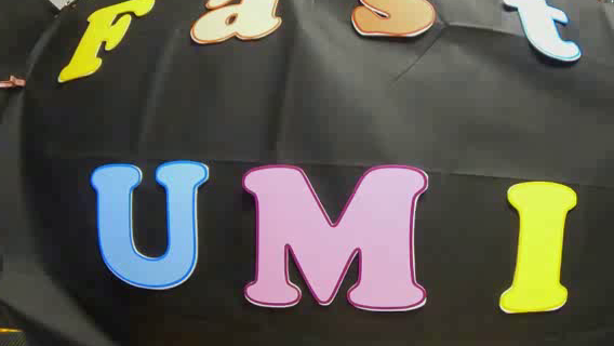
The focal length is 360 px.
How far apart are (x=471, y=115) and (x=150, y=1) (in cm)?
100.3

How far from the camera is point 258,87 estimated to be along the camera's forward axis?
2.490 feet

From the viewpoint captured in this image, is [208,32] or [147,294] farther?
[208,32]

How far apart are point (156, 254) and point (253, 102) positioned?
0.435 m

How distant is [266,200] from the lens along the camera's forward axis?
0.692 m

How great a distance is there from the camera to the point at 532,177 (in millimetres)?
606

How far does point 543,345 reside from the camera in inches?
20.42

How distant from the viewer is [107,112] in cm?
78.1

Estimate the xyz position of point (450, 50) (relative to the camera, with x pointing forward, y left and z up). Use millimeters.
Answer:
(719, -316, 340)

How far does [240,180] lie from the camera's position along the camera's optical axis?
71.4 centimetres

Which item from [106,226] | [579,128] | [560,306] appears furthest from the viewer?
[106,226]

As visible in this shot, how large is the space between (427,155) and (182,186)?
526 mm

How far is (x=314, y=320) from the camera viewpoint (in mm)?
638

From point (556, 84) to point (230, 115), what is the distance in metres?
0.769

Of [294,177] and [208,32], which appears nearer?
[294,177]

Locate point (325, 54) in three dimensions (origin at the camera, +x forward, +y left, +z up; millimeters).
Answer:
(753, -30, 308)

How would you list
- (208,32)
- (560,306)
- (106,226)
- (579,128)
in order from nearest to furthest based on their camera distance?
(560,306) < (579,128) < (106,226) < (208,32)

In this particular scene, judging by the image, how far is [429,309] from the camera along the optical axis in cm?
59.0

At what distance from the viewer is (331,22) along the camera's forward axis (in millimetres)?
791

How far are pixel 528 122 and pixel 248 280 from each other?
0.716 meters

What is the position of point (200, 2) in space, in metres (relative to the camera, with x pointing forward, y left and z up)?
(0.842, 0.334, 0.548)

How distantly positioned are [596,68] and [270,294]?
3.406ft
